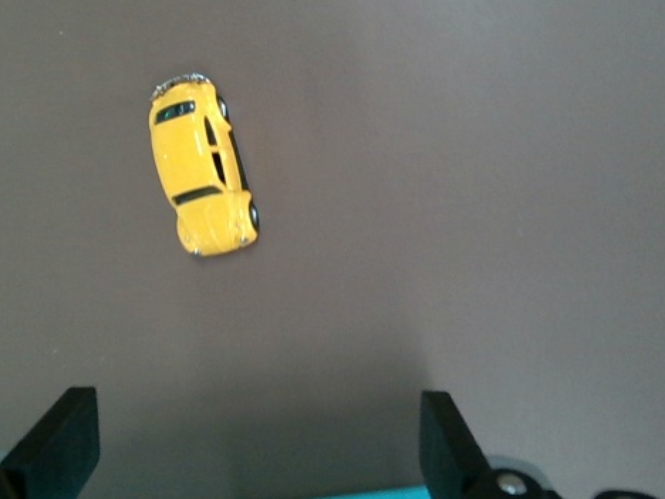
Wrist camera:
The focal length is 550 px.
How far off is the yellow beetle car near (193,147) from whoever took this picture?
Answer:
approximately 30.5 cm
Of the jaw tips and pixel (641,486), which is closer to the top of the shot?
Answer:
the jaw tips
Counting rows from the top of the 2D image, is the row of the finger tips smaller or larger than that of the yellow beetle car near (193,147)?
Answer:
larger
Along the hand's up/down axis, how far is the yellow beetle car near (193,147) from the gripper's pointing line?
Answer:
up by 7.4 cm
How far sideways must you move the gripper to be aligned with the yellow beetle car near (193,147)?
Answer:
left by 4.7 cm
